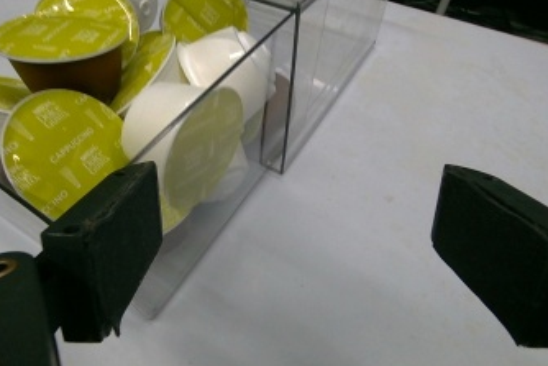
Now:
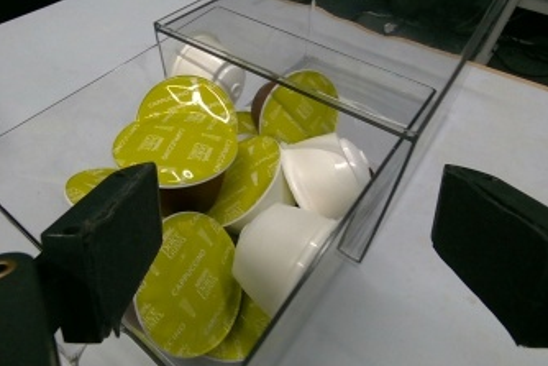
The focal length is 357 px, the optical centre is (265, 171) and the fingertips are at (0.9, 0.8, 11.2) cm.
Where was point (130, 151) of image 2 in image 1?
[10, 37]
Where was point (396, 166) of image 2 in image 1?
[287, 45]
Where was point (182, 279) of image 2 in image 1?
[64, 150]
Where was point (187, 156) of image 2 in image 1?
[70, 39]
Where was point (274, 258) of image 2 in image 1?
[154, 124]
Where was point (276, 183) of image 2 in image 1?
[168, 67]
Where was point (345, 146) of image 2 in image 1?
[242, 37]
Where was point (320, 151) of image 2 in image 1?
[215, 40]
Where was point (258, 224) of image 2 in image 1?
[141, 97]
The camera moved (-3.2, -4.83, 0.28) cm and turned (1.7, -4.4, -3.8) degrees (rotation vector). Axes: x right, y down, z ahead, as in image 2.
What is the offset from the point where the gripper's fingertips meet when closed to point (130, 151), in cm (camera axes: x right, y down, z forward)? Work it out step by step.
Match in image 1: (10, 37)
Lens distortion: small
With the camera's turn undone = (10, 37) rotated by (-1.7, 4.4, 3.8) degrees = (60, 40)
Parallax in y = 40 - 151 = -111 px
Pixels from centre = 40 - 171 = -131 px
Depth = (focal length × move down - pixels from centre × move ahead) / parallax = (357 × (-4.83) - (-131) × 0.28) / (-111) = (-1724.31 - (-36.68)) / (-111) = -1687.63 / (-111) = 15.2 cm
Right of the camera = (x - centre x) × depth / focal length = (130 - 265) × 15.2 / 357 = -5.7 cm
Down from the camera = (y - centre y) × depth / focal length = (151 - 171) × 15.2 / 357 = -0.9 cm
From the fingertips = (right, down, depth) - fingertips = (-5.7, -0.9, 15.2) - (0.9, 0.8, 11.2) = (-6.6, -1.7, 4.0) cm
Between the fingers? no
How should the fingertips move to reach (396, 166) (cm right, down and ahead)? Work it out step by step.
Match in image 1: (287, 45)
Lens distortion: small
With the camera's turn undone = (287, 45) rotated by (-1.7, 4.4, 3.8) degrees = (322, 58)
Parallax in y = 58 - 166 = -108 px
Pixels from centre = 58 - 171 = -113 px
Depth = (focal length × move down - pixels from centre × move ahead) / parallax = (357 × (-4.83) - (-113) × 0.28) / (-108) = (-1724.31 - (-31.64)) / (-108) = -1692.67 / (-108) = 15.7 cm
Right of the camera = (x - centre x) × depth / focal length = (396 - 265) × 15.7 / 357 = 5.8 cm
Down from the camera = (y - centre y) × depth / focal length = (166 - 171) × 15.7 / 357 = -0.2 cm
From the fingertips = (right, down, depth) - fingertips = (5.8, -0.2, 15.7) - (0.9, 0.8, 11.2) = (4.9, -1.0, 4.5) cm
Between the fingers? no
